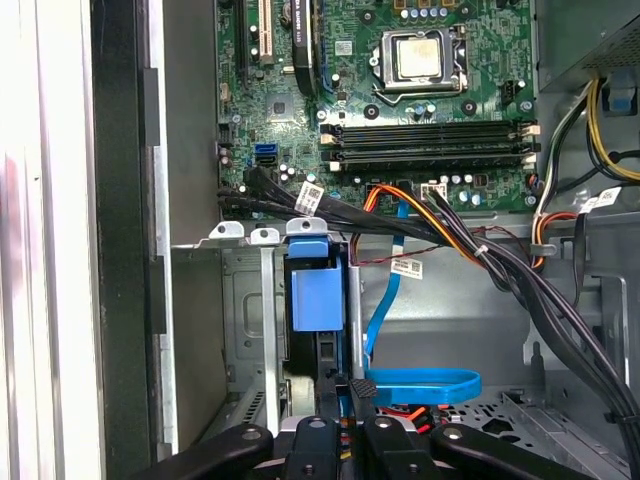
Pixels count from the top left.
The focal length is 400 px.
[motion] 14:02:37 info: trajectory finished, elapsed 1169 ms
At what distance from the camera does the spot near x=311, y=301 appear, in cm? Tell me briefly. Somewhere near 16.9 centimetres.
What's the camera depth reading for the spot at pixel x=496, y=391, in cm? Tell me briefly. 31.8 centimetres, roughly.
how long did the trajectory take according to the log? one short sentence the log says it took 1169 ms.
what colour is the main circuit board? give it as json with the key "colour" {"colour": "green"}
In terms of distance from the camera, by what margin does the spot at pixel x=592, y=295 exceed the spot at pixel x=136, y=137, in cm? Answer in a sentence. It's 10.1 centimetres deeper.
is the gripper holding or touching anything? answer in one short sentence it doesn't look like it's clearly holding anything, though it's hard to tell if its tips touch anything.
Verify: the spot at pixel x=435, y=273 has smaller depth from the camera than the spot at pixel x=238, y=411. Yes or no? No.
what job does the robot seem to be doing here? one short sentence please it seems to be working inside an open desktop computer, maybe taking it apart or putting it together.
